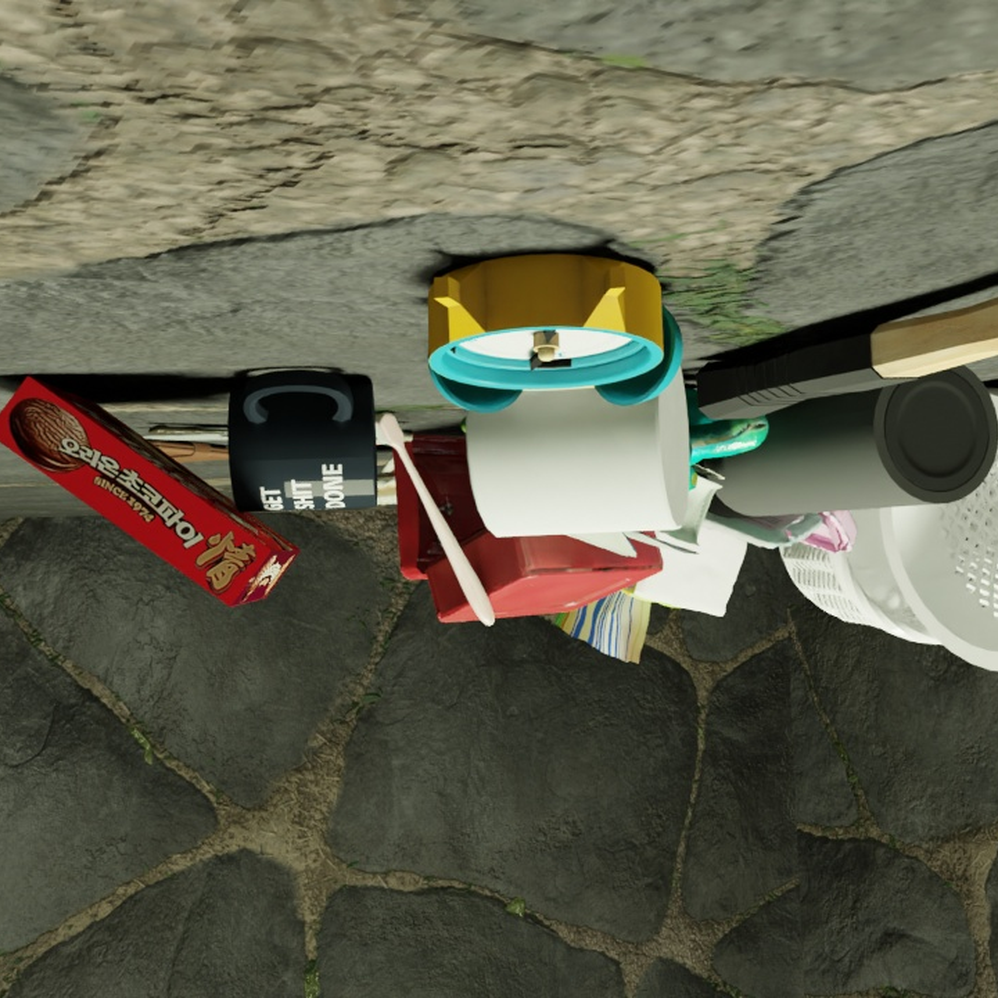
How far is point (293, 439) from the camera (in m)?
0.665
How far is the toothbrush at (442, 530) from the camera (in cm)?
91.2
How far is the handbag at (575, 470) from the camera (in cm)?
84.3
